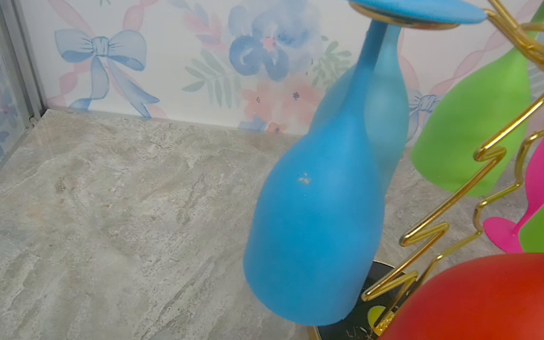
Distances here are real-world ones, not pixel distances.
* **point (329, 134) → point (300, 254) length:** 0.062 metres
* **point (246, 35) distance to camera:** 0.560 metres
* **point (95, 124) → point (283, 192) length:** 0.480 metres
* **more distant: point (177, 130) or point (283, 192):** point (177, 130)
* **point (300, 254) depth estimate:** 0.186 metres
